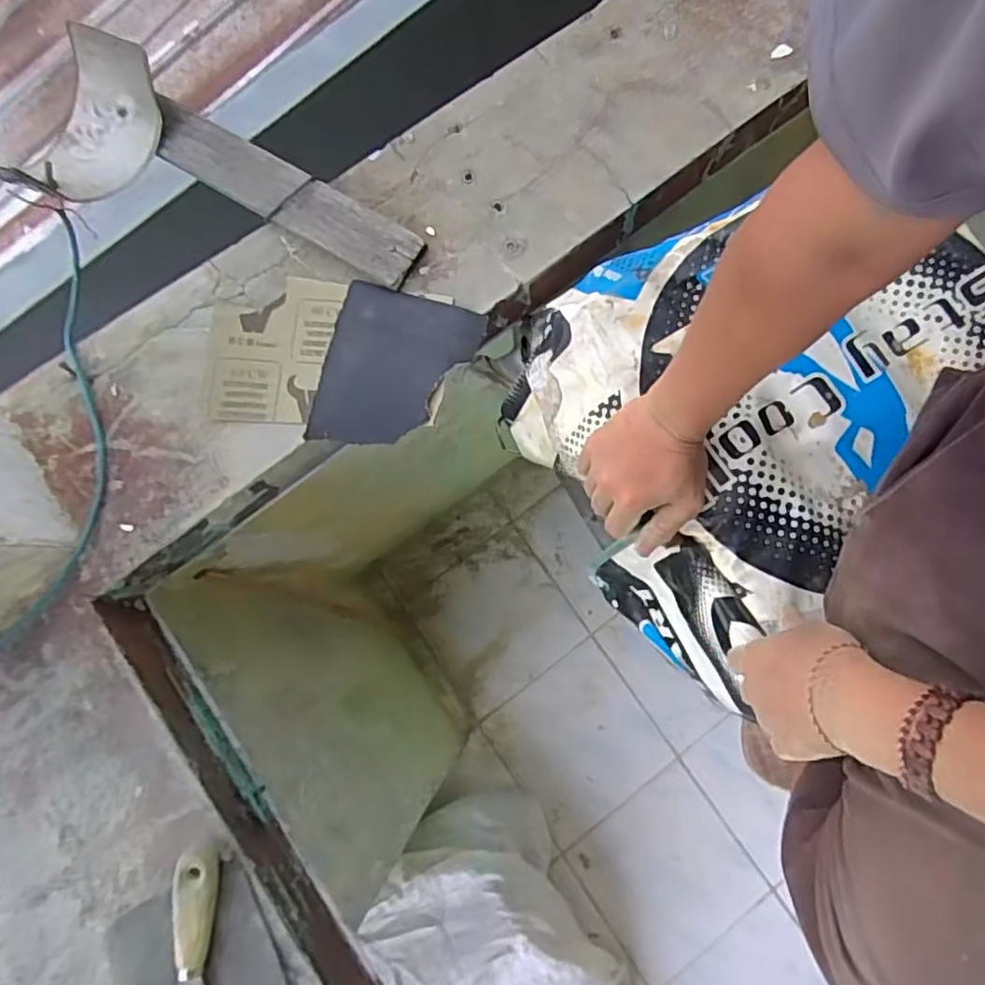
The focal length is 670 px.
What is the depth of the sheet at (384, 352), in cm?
64.7
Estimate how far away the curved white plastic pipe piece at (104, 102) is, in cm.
68.7
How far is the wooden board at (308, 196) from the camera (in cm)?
68.8
